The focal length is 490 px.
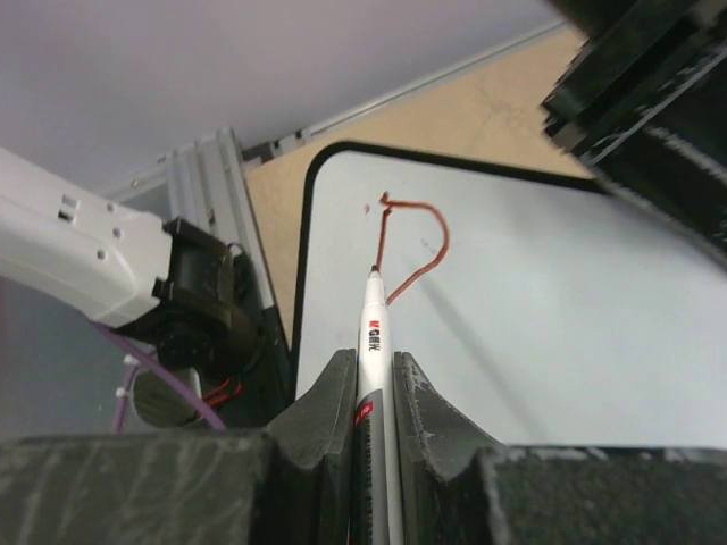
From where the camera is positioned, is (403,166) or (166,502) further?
(403,166)

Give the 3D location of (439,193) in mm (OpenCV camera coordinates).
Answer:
(34, -36, 223)

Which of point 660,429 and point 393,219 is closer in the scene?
point 660,429

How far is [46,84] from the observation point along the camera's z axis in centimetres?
50.7

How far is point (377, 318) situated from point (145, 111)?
1.714 feet

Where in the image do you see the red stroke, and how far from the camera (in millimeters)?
[445,236], 225 millimeters

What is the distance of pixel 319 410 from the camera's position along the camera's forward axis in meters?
0.09

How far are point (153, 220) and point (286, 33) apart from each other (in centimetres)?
31.4

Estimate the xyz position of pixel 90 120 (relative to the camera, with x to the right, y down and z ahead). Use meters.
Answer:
(-0.299, -0.166, 0.552)

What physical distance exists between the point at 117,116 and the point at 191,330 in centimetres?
34.5

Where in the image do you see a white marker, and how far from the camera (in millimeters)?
(370, 352), 130 millimeters

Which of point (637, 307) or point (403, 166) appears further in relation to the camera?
point (403, 166)

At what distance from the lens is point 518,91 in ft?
1.72

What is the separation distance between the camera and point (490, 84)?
54.2 centimetres

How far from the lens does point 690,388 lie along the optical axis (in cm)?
18.5

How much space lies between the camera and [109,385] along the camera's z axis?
18.60 inches

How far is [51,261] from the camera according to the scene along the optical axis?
0.27m

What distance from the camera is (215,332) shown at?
0.35 metres

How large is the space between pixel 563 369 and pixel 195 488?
19.9 centimetres
